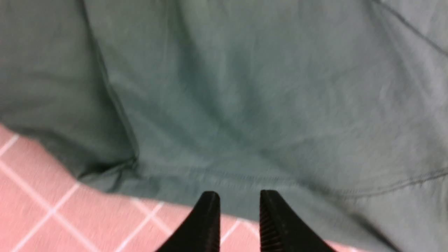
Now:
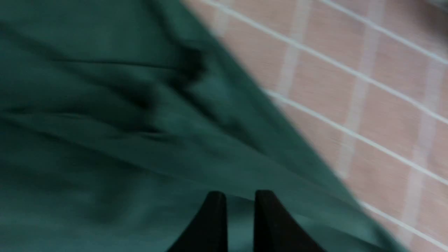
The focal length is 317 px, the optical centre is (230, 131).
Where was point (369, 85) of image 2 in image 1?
out of view
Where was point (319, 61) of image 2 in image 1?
out of view
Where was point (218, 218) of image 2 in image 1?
on the gripper
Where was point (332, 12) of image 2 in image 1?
out of view
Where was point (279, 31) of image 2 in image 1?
out of view
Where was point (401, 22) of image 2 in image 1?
out of view
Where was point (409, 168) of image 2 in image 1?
out of view
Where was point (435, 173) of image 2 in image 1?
out of view
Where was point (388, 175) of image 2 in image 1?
out of view
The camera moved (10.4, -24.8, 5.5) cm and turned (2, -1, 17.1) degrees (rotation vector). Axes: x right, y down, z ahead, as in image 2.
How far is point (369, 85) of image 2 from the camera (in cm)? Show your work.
Same point in image 1: out of view, so can't triangulate
Depth ≈ 22.7 cm
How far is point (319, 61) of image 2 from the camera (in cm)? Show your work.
Same point in image 1: out of view, so can't triangulate
Depth ≈ 22.3 cm
